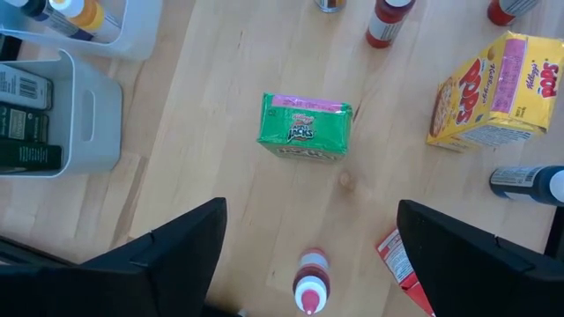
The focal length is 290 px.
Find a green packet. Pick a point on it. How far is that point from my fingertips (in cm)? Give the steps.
Where the fingertips would meet: pixel (311, 211), depth ≈ 11.0 cm
Green packet: pixel (304, 123), depth ≈ 21.8 cm
Ahead = object depth - fingertip depth = 21.8 - 11.0 = 10.8 cm
Right of the fingertips ≈ 0.5 cm
Down from the fingertips ≈ -4.8 cm
Distance = √(ahead² + right² + down²) = √(10.8² + 0.5² + (-4.8)²) = 11.8 cm
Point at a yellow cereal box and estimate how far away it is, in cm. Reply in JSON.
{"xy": [496, 97], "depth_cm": 20.4}
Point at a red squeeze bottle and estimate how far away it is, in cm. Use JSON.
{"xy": [379, 35], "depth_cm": 30.9}
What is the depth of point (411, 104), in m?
0.329
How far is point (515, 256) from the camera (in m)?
0.063
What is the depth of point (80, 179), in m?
0.383
